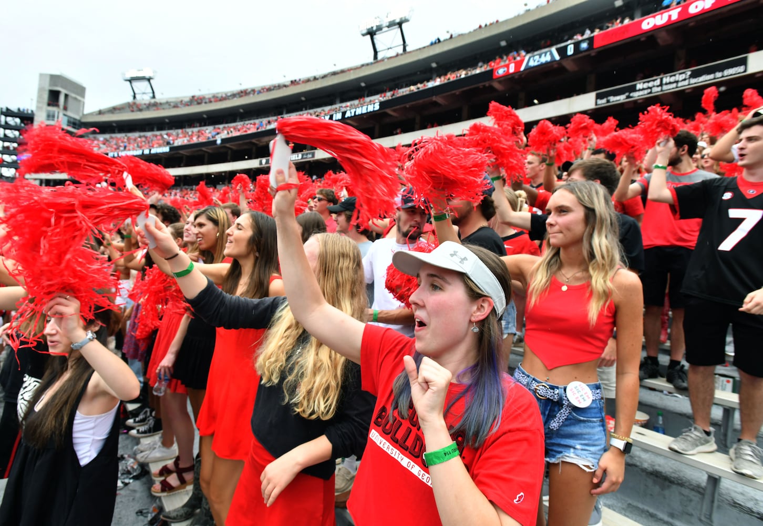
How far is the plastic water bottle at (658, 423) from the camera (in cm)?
354.1
